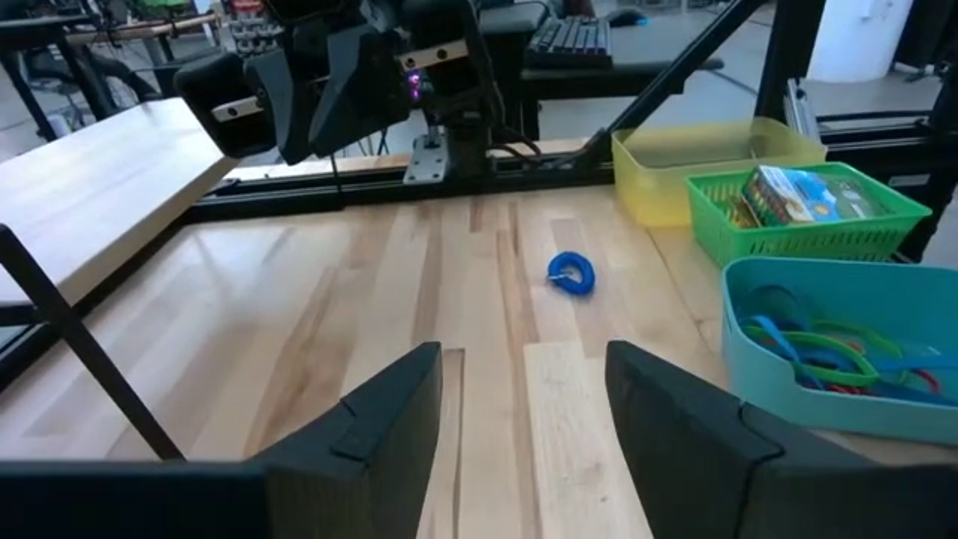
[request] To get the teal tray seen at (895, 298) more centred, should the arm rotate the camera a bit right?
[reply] Yes.
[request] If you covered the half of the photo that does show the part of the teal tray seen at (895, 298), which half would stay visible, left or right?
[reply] Left.
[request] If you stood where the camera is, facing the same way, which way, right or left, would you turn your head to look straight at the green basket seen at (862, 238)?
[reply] Right.
